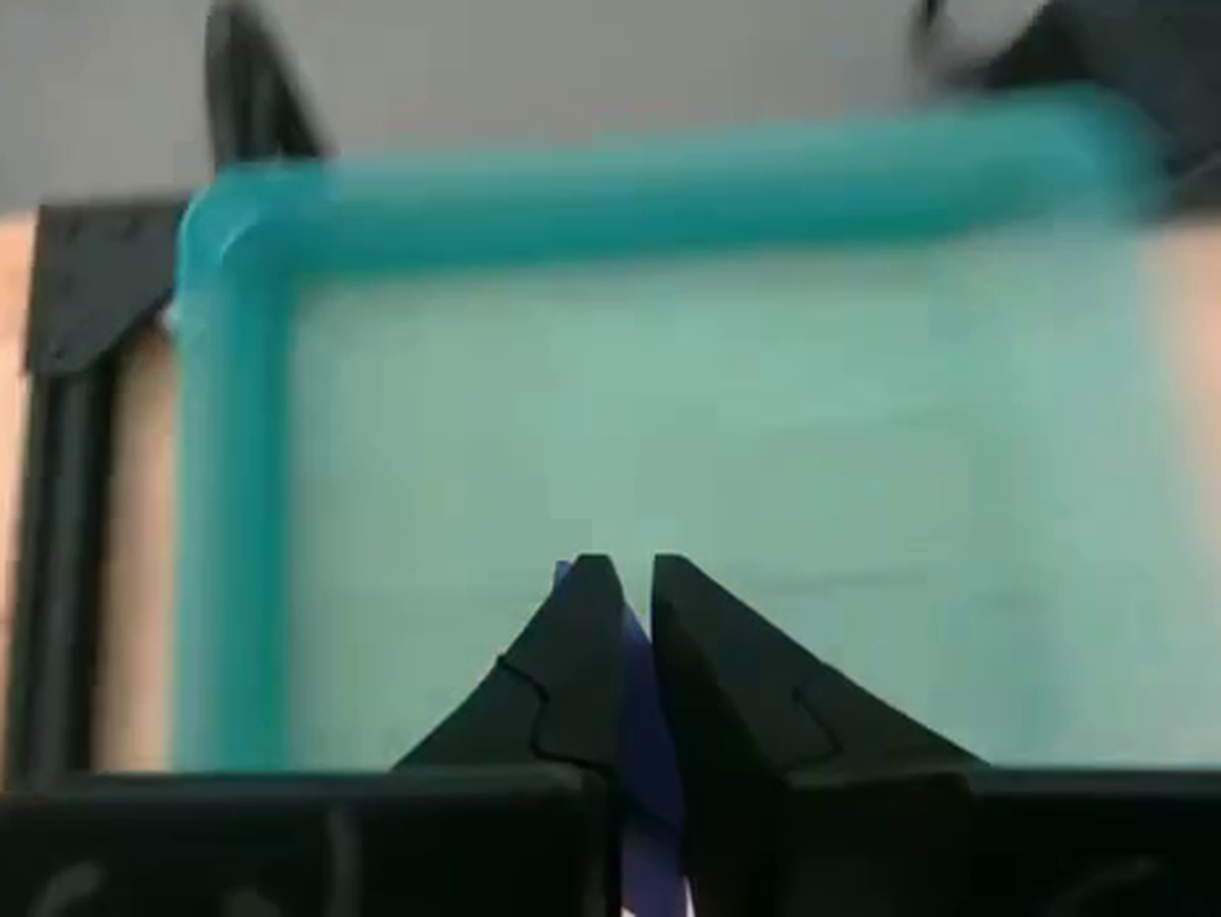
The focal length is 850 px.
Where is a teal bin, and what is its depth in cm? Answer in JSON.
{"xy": [769, 352], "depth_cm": 28.2}
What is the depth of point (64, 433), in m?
0.269
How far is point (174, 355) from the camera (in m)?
0.290
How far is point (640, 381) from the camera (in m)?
0.282
